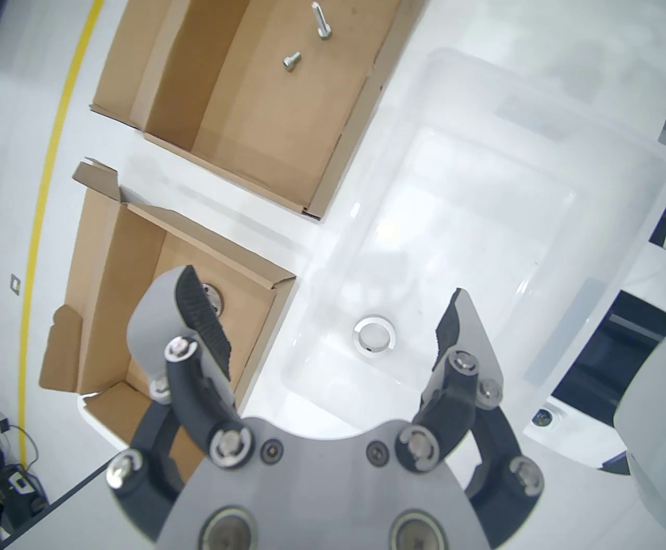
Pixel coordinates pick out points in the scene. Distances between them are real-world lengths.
[request] Please give distance of pixel x=289, y=254 from pixel x=527, y=161.
[reply] Taking depth into account, pixel x=289, y=254 and pixel x=527, y=161 are 0.274 metres apart.
[request] Let me know the depth of pixel x=527, y=161.
[reply] From the lens, pixel x=527, y=161 is about 0.240 metres away.
[request] farther from camera: pixel x=203, y=434 or pixel x=150, y=27?
[reply] Of pixel x=203, y=434 and pixel x=150, y=27, the camera is farther from pixel x=150, y=27.
[request] What's the straight distance from pixel x=473, y=403 over to pixel x=72, y=70?
[reply] The vector from pixel x=473, y=403 to pixel x=72, y=70 has a length of 2.236 metres.
[request] Please tell me the depth of pixel x=473, y=403 as seen from the camera.
[reply] The distance between the lens and pixel x=473, y=403 is 0.071 metres.
[request] closer one? pixel x=72, y=70 / pixel x=166, y=200
[reply] Checking pixel x=72, y=70 against pixel x=166, y=200, the one with less depth is pixel x=166, y=200.
